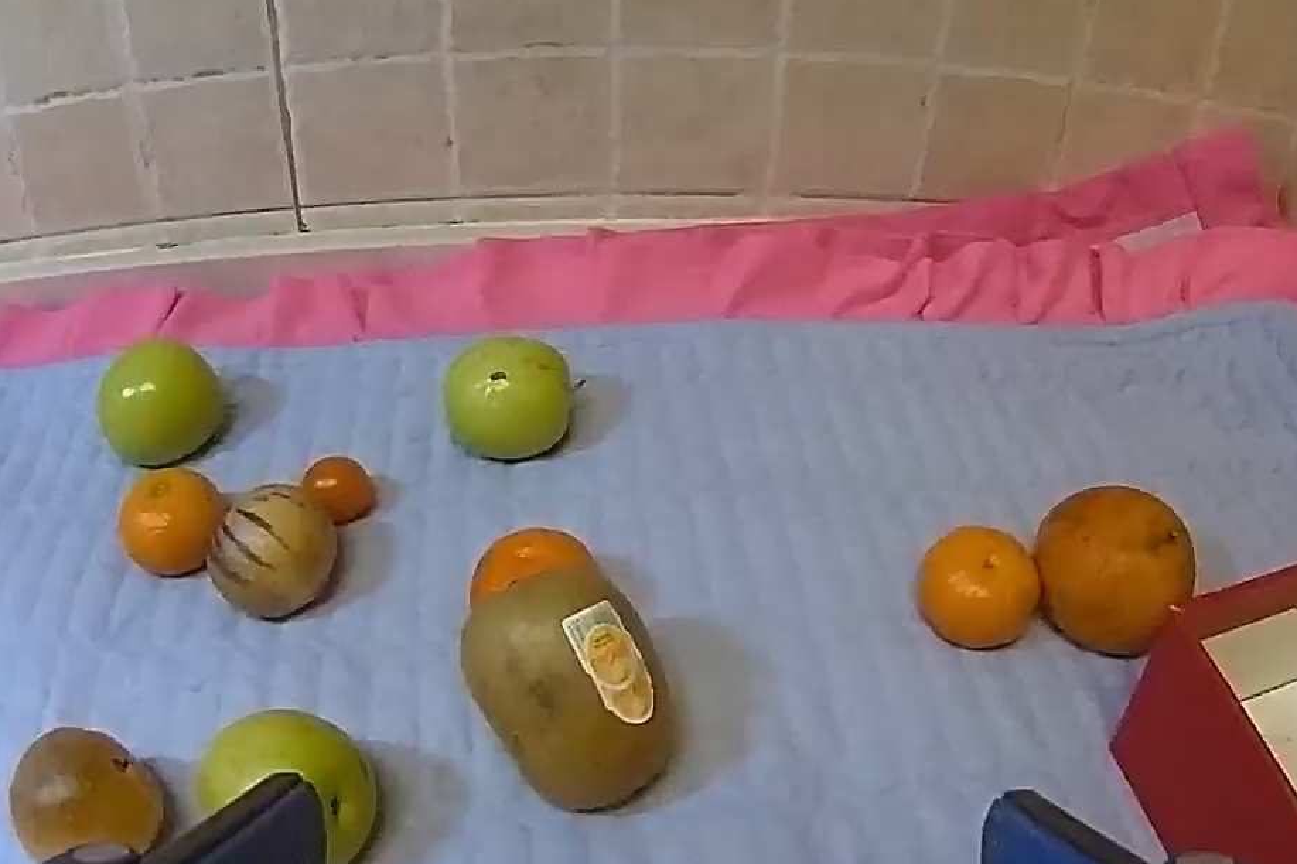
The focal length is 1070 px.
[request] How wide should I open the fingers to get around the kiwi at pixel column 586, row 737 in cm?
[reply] 4.9
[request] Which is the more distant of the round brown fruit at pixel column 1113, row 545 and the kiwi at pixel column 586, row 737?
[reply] round brown fruit
